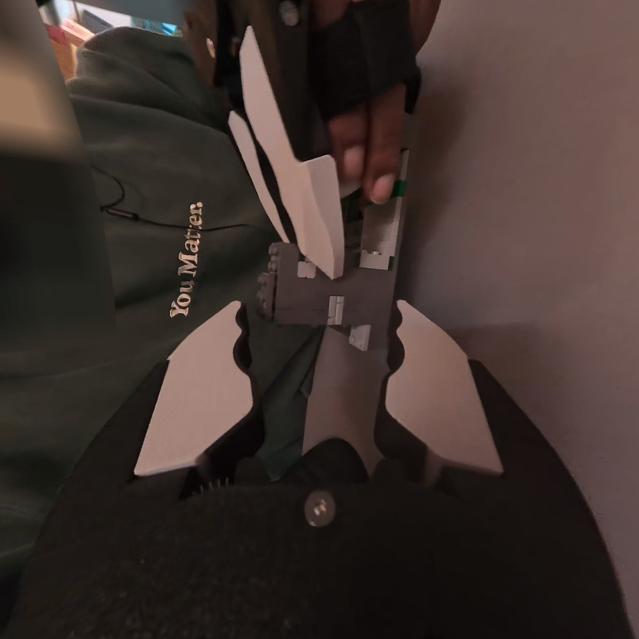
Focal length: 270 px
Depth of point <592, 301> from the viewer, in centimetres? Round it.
about 12 cm

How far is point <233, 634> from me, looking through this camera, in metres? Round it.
about 0.04 m

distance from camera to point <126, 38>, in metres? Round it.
about 0.27 m

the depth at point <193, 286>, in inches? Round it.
about 10 in

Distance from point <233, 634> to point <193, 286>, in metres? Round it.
about 0.25 m

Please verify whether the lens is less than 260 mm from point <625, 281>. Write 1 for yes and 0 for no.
1

